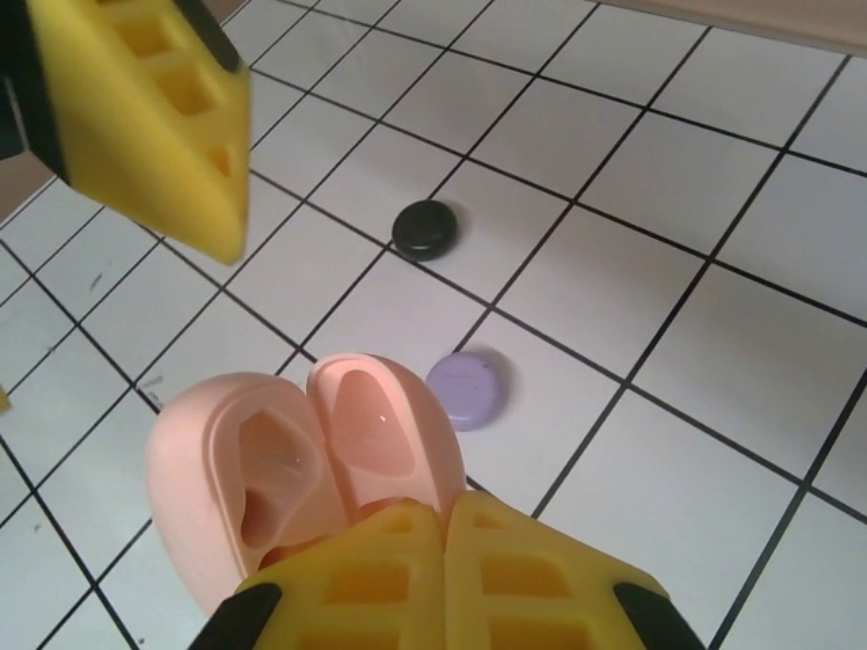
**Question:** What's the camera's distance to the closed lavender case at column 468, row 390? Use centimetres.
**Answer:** 31.7 centimeters

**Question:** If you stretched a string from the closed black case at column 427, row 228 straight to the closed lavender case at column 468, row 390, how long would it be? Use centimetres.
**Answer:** 12.9 centimeters

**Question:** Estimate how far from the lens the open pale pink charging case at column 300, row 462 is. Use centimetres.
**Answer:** 8.8 centimeters

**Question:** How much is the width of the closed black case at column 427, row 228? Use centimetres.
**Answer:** 4.8 centimeters

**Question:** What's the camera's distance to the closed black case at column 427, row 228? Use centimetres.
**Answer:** 38.2 centimeters

